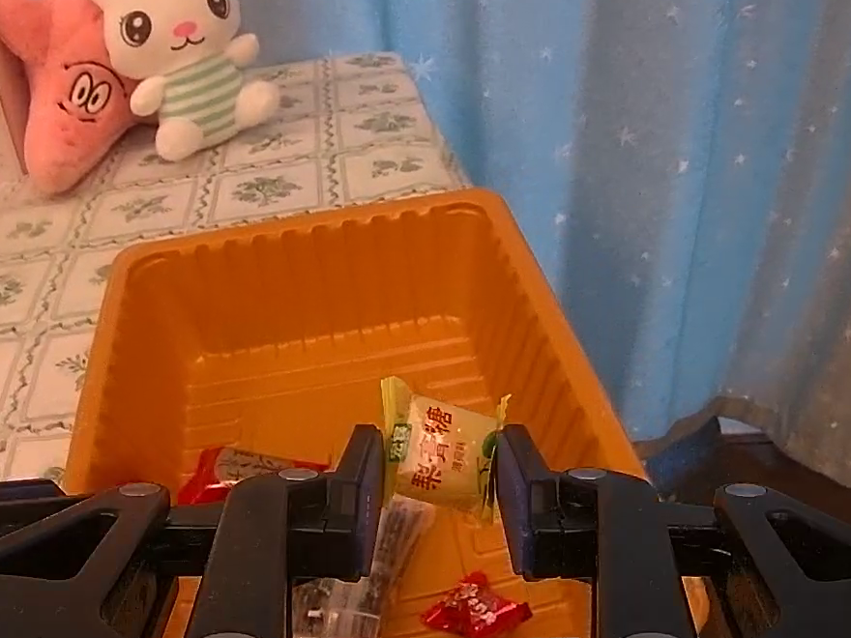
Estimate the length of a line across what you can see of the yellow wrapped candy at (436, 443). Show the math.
Physical size: about 2.0 cm
Opposite edges: (428, 502), (443, 401)
Size in pixels = sqrt((443 - 428)^2 + (502 - 401)^2) = 102 px
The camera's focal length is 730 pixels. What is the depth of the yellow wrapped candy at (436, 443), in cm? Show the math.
Depth = focal length * physical size / size in pixels = 730 * 2.0 / 102 = 14.3 cm
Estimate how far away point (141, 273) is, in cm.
36.7
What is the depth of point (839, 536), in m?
0.072
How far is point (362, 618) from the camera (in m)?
0.242
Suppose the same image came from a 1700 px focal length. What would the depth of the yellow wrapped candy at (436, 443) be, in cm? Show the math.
Depth = focal length * physical size / size in pixels = 1700 * 2.0 / 102 = 33.3 cm
